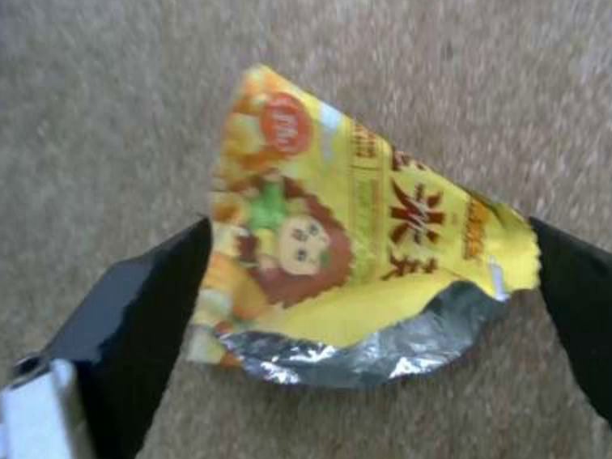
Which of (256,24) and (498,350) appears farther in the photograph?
(256,24)

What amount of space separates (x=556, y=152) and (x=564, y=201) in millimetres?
13

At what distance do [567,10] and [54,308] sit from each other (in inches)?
8.12

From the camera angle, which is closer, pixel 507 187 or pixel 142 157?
pixel 507 187

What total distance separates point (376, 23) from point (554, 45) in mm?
66

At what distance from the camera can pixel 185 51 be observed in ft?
0.56

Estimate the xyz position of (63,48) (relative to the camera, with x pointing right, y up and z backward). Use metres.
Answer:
(-0.112, 0.063, -0.187)

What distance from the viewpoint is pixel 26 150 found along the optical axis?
174 mm

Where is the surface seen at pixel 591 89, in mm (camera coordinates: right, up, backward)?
(98, 36, -124)

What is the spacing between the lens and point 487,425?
112mm

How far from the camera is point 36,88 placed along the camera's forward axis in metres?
0.18

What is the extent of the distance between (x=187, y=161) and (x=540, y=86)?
13.1cm

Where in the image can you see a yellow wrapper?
[353,267]

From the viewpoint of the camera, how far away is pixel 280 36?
0.16 metres

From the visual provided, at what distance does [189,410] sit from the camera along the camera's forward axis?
133 millimetres

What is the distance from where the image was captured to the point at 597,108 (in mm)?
122

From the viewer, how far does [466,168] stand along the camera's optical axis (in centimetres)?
12.9

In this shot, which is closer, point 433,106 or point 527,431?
point 527,431
